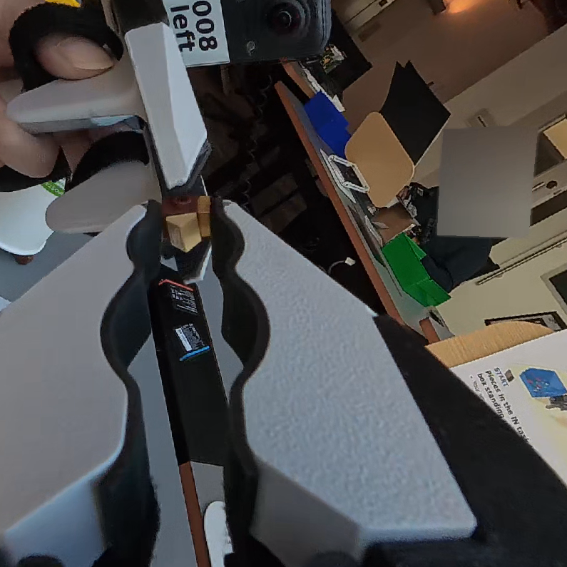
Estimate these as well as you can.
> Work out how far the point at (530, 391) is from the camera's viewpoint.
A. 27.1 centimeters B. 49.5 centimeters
B
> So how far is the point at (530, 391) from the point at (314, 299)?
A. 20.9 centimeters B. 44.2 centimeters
B
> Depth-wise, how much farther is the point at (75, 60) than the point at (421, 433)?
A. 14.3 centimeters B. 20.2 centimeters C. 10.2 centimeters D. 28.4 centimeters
C
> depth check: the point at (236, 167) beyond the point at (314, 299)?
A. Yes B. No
A
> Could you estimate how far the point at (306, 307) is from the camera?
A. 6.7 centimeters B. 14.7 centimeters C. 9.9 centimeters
C
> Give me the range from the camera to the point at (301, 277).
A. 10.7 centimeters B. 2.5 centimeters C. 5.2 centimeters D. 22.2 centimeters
A
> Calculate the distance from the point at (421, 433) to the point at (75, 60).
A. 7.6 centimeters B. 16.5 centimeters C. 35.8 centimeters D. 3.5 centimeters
B
